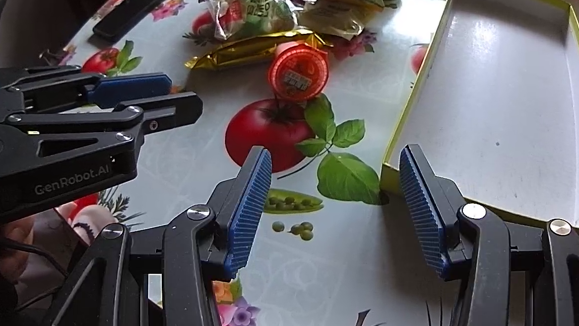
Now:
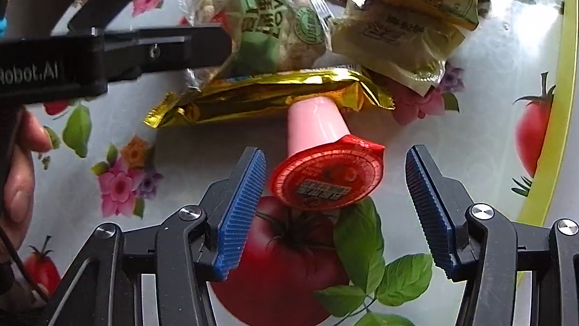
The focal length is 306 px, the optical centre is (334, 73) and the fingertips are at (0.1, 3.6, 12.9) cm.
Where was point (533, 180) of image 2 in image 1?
[416, 79]
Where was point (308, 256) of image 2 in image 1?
[289, 125]
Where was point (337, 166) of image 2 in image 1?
[303, 61]
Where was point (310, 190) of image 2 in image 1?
[290, 79]
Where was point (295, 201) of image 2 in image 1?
[282, 89]
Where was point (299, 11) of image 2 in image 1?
[279, 2]
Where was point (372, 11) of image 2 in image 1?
[319, 3]
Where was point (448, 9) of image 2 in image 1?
out of view
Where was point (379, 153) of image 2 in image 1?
[325, 55]
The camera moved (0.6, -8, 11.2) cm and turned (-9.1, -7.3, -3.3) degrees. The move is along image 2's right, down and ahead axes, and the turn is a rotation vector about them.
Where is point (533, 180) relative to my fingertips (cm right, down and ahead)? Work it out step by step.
Same point in image 1: (416, 79)
Lens distortion: too large to triangulate
Estimated depth ≈ 12.2 cm
Right of the camera ≈ 9.9 cm
Down from the camera ≈ 5.4 cm
From the fingertips = (right, down, depth) − fingertips = (9.9, 5.4, 12.2) − (0.1, 3.6, 12.9) = (9.8, 1.8, -0.7) cm
Would the fingertips close on that exact spot? no
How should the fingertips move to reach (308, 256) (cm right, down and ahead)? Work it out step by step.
Same point in image 1: (289, 125)
Lens distortion: too large to triangulate
Estimated depth ≈ 11.9 cm
Right of the camera ≈ -1.2 cm
Down from the camera ≈ 8.2 cm
From the fingertips = (right, down, depth) − fingertips = (-1.2, 8.2, 11.9) − (0.1, 3.6, 12.9) = (-1.3, 4.6, -1.0) cm
Would the fingertips close on that exact spot? no
